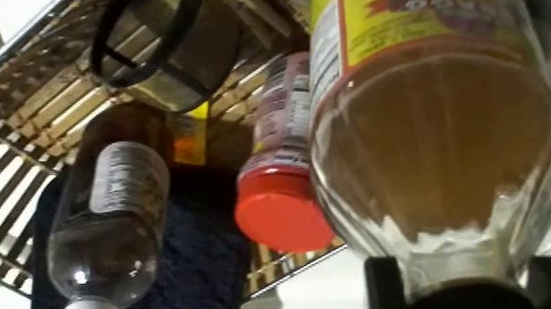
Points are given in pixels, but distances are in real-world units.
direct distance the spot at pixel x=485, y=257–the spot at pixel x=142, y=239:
0.31 metres
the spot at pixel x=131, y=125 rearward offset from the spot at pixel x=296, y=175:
0.08 metres
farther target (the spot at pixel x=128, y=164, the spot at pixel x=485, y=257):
the spot at pixel x=128, y=164
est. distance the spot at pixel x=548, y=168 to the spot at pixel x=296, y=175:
0.27 metres
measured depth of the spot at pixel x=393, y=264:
0.16 metres
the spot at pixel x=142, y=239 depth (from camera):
0.45 metres
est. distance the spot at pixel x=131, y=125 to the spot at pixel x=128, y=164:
0.04 metres
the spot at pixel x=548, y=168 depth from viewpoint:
0.18 metres
